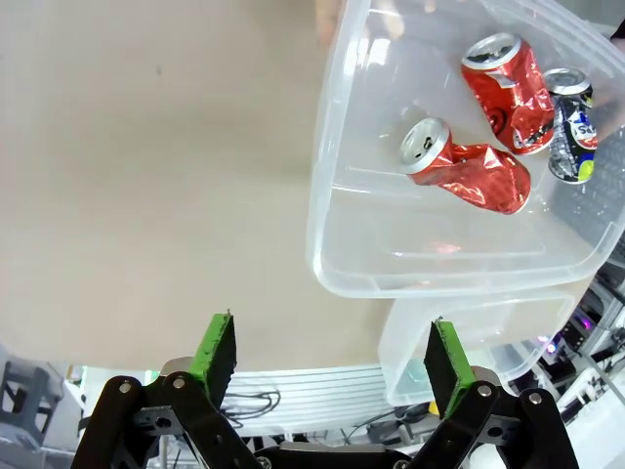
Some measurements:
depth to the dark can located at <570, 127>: 26 centimetres
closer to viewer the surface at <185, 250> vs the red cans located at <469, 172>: The red cans located at <469, 172>
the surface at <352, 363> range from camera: 57 centimetres
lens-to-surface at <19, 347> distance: 42 centimetres
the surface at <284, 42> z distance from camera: 30 centimetres
